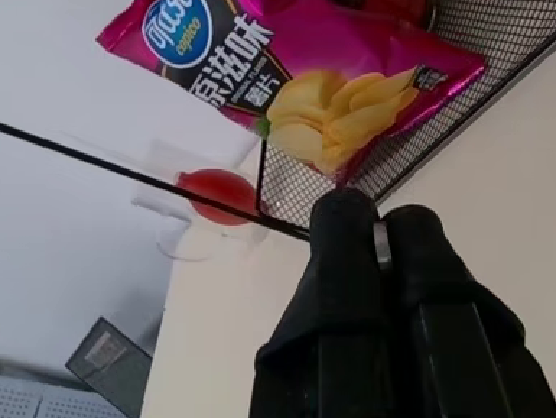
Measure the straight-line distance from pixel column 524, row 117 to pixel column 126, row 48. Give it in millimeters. 240
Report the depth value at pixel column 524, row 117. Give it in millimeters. 264
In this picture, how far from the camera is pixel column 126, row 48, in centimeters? 35.7
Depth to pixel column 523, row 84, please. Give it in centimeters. 27.3
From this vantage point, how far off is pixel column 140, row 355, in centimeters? 104.9
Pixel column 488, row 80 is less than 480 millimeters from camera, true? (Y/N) Y.
